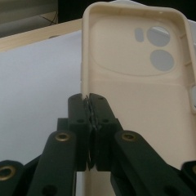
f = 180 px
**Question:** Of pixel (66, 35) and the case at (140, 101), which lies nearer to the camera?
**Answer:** the case at (140, 101)

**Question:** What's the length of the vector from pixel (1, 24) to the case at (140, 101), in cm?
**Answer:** 158.8 centimeters

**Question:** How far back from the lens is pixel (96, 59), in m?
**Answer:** 0.124 meters

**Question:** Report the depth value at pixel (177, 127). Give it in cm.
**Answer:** 11.8 centimeters

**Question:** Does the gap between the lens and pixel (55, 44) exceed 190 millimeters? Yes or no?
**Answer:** yes

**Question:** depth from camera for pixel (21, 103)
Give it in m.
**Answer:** 0.254 meters

